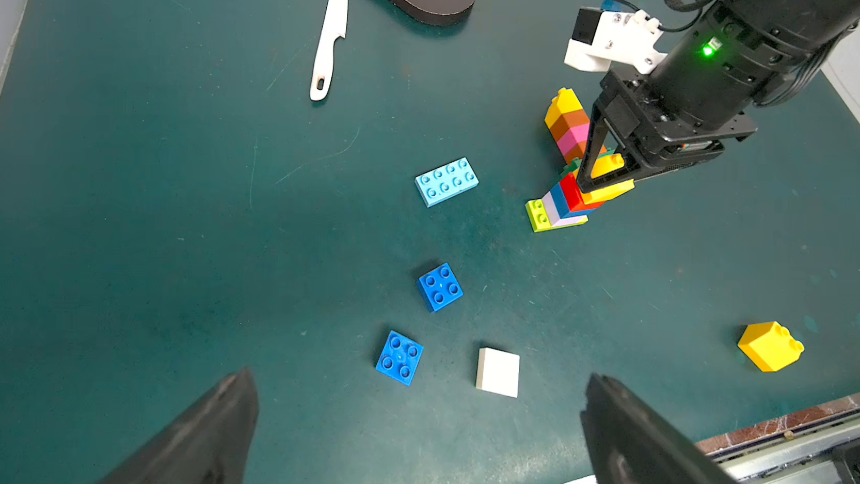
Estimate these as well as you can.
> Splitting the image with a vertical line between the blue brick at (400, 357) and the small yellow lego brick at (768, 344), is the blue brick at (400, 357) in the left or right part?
left
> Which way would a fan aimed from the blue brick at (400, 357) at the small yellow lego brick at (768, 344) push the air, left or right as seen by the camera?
right
